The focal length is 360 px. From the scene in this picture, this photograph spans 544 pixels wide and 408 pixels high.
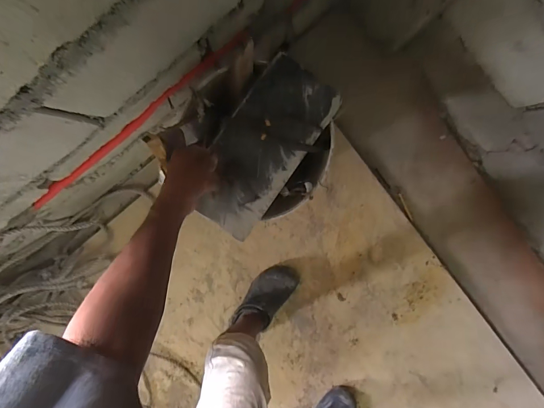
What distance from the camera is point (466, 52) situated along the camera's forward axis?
2.662 ft

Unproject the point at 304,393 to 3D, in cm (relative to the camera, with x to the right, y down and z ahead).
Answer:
(10.3, 60.1, 113.4)

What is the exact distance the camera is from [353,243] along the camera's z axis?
1.07 m

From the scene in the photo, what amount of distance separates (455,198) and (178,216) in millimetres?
877

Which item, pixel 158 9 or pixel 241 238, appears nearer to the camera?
pixel 158 9

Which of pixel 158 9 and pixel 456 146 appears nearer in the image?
pixel 158 9

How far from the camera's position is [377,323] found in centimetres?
110.5

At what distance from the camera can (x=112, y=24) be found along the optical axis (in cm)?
41.3

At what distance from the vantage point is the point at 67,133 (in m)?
0.56

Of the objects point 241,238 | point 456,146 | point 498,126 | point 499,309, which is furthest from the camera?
point 499,309

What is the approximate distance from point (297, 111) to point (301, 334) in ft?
2.44

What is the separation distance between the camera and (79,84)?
463 millimetres

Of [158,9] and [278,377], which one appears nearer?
[158,9]

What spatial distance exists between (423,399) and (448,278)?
1.323 feet

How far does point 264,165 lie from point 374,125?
1.674 ft

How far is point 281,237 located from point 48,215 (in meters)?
0.62

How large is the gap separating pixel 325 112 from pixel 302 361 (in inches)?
32.16

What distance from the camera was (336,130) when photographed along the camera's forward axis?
39.24 inches

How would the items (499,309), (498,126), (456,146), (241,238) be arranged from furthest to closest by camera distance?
(499,309), (456,146), (498,126), (241,238)

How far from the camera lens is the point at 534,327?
44.85 inches

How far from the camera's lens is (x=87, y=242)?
1053 mm

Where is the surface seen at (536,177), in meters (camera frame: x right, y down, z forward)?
(0.649, -0.066, 0.901)

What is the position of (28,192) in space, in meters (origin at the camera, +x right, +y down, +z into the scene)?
(-0.472, -0.022, 0.671)
